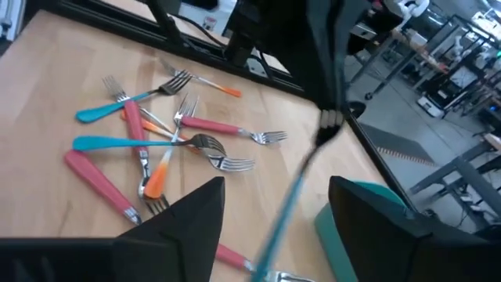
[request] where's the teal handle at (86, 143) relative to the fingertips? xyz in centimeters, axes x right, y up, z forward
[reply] (-19.4, 1.6, 16.9)
